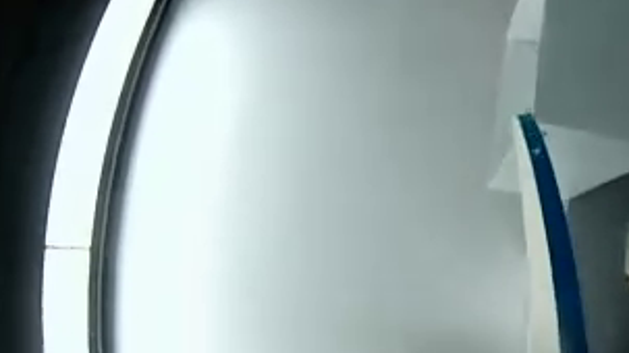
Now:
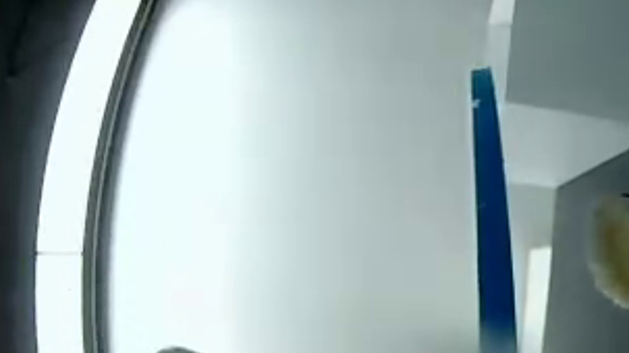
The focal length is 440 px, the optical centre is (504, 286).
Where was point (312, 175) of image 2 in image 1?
[323, 179]
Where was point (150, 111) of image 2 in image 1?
[162, 108]
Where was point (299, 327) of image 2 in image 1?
[305, 328]
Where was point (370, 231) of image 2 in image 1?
[379, 237]
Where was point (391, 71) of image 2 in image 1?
[403, 80]
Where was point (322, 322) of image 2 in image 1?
[328, 325]
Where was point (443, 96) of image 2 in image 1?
[454, 106]
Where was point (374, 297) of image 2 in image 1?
[381, 302]
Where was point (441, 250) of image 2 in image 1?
[448, 257]
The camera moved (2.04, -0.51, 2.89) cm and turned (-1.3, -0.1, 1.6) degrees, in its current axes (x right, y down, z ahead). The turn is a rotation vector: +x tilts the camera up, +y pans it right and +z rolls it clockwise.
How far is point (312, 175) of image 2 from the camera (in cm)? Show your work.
Match in image 1: (323, 179)
Lens distortion: too large to triangulate
Depth by eye ≈ 144.1 cm
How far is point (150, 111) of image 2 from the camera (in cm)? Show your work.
Match in image 1: (162, 108)
Lens distortion: too large to triangulate
Depth by eye ≈ 130.7 cm
